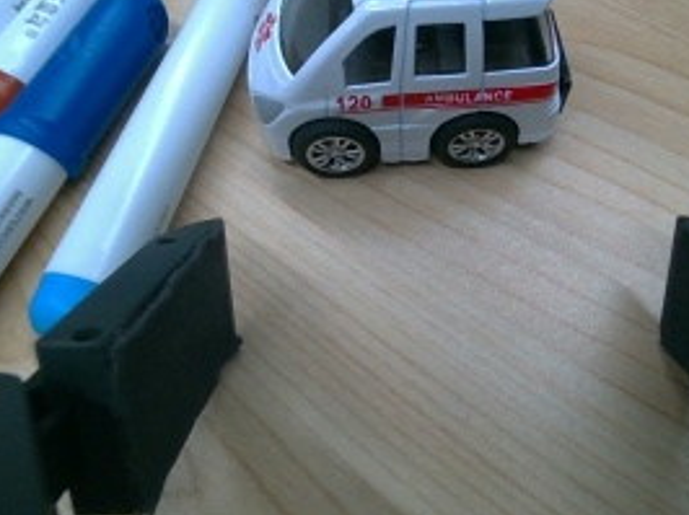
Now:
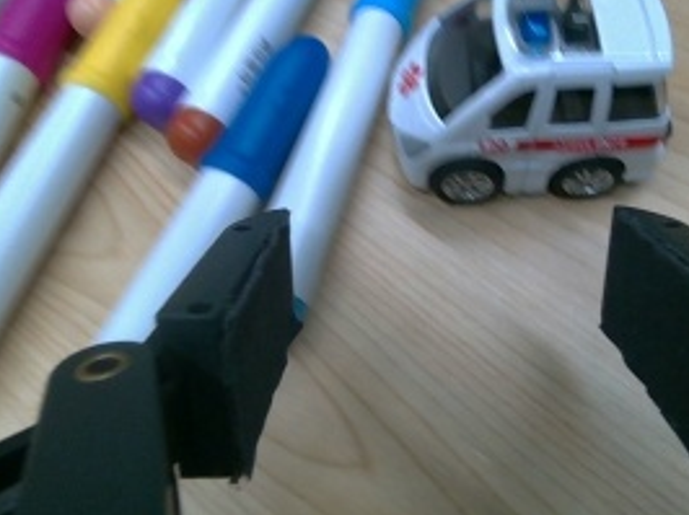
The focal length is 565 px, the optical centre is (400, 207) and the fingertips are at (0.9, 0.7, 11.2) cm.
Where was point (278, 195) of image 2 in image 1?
[102, 167]
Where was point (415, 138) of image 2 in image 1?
[266, 97]
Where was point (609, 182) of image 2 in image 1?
[502, 145]
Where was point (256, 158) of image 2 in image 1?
[59, 122]
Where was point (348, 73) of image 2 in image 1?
[200, 29]
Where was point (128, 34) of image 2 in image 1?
out of view
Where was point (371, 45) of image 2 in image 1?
out of view
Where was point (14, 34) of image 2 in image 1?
out of view
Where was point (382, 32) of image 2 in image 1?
out of view
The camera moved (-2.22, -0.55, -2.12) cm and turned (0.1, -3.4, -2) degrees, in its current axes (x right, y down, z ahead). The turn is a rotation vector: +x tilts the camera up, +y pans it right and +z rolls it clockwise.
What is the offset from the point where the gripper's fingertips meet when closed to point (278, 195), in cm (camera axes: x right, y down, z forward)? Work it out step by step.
In image 1: (102, 167)
Lens distortion: small
Without the rotation = (102, 167) rotated by (-0.1, 3.4, 2) degrees = (145, 160)
Shift in x = 145 - 278 = -133 px
Pixels from centre = 145 - 400 = -255 px
Depth = (focal length × move right - pixels from centre × move ahead) / shift = (565 × (-2.22) - (-255) × (-2.12)) / (-133) = (-1254.3 - 540.6) / (-133) = -1794.9 / (-133) = 13.5 cm
Right of the camera = (x - centre x) × depth / focal length = (278 - 400) × 13.5 / 565 = -2.9 cm
Down from the camera = (y - centre y) × depth / focal length = (195 - 207) × 13.5 / 565 = -0.3 cm
Offset = (right, down, depth) - fingertips = (-2.9, -0.3, 13.5) - (0.9, 0.7, 11.2) = (-3.8, -1.0, 2.3) cm
Between the fingers? no
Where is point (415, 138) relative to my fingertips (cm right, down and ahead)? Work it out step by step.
In image 1: (266, 97)
Lens distortion: small
Without the rotation = (266, 97) rotated by (-0.1, 3.4, 2) degrees = (305, 95)
Shift in x = 305 - 415 = -110 px
Pixels from centre = 305 - 400 = -95 px
Depth = (focal length × move right - pixels from centre × move ahead) / shift = (565 × (-2.22) - (-95) × (-2.12)) / (-110) = (-1254.3 - 201.4) / (-110) = -1455.7 / (-110) = 13.2 cm
Right of the camera = (x - centre x) × depth / focal length = (415 - 400) × 13.2 / 565 = 0.4 cm
Down from the camera = (y - centre y) × depth / focal length = (138 - 207) × 13.2 / 565 = -1.6 cm
Offset = (right, down, depth) - fingertips = (0.4, -1.6, 13.2) - (0.9, 0.7, 11.2) = (-0.5, -2.3, 2.0) cm
Between the fingers? no
